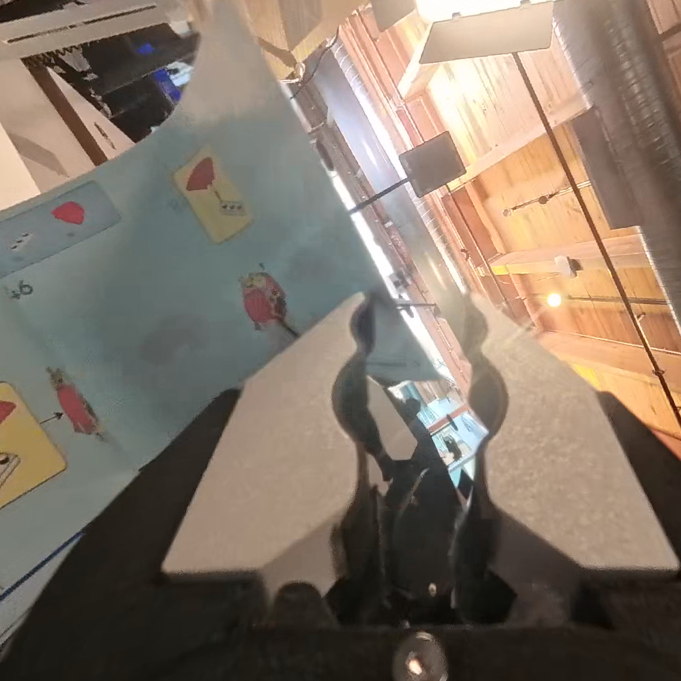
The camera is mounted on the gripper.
(1) Depth estimate for the spot at pixel (657, 354), please. Use a full sentence.
Solution: The estimated depth of the spot at pixel (657, 354) from the camera is 4.16 m.
(2) How far does the spot at pixel (667, 98) lie from the point of view of this shot? Use a full sentence.
Solution: From where the picture was taken, the spot at pixel (667, 98) is about 2.00 m away.
(3) Tell me the distance from the viewpoint to the spot at pixel (582, 249). Use a full sentence.
Solution: The depth of the spot at pixel (582, 249) is 4.21 m.
(4) The spot at pixel (56, 547) vs the spot at pixel (146, 87), which is nearer the lens? Use a full sentence.
Solution: Between the spot at pixel (56, 547) and the spot at pixel (146, 87), the one more in the foreground is the spot at pixel (56, 547).
(5) Where along the depth axis is the spot at pixel (176, 158), counting from the camera? Use a full sentence.
Solution: The photo places the spot at pixel (176, 158) at a depth of 0.20 m.
(6) Distance of the spot at pixel (17, 601) from the lens? Use a full sentence.
Solution: The spot at pixel (17, 601) sits 0.14 m from the camera.
(7) need distance the spot at pixel (657, 354) to the spot at pixel (146, 87)
Use a full sentence.
Solution: The spot at pixel (146, 87) lies at a distance from the spot at pixel (657, 354) of about 4.97 m.
(8) How far off is the spot at pixel (582, 249) from the spot at pixel (667, 98)? Use a full sentence.
Solution: Measured in 3D, the distance from the spot at pixel (667, 98) to the spot at pixel (582, 249) is 2.37 m.
